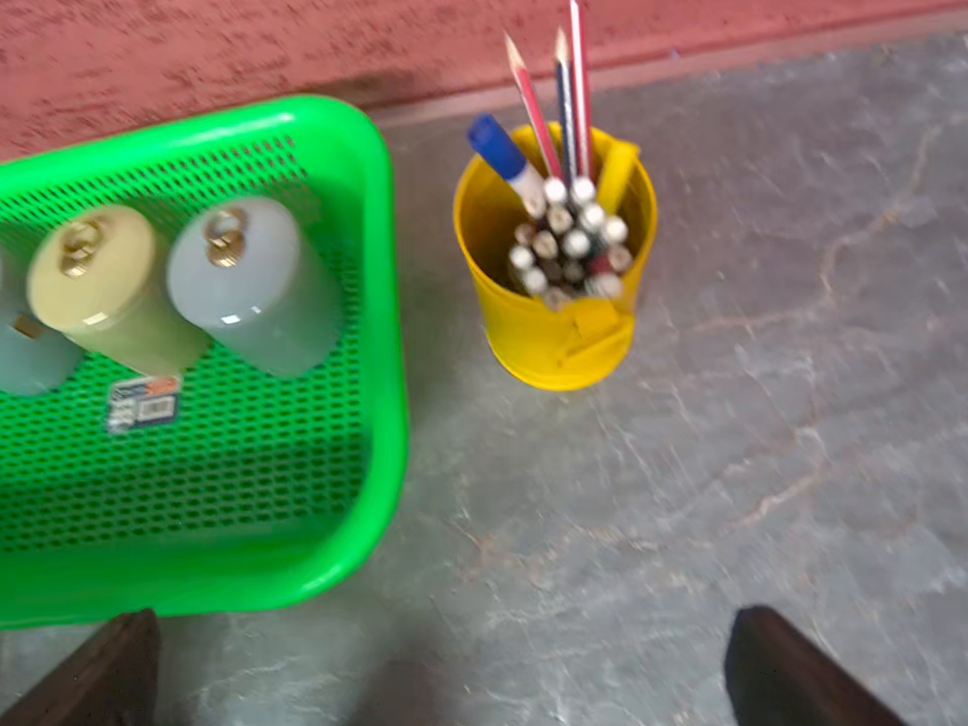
<question>How far should the end effector advance along its axis to be level with the olive canister seen at (x=96, y=275) in meters?</question>
<answer>0.252</answer>
<question>The olive canister seen at (x=96, y=275), left or right of the fingertips, and how much in meters? Use signs: + is right.</question>
<answer>-0.196</answer>
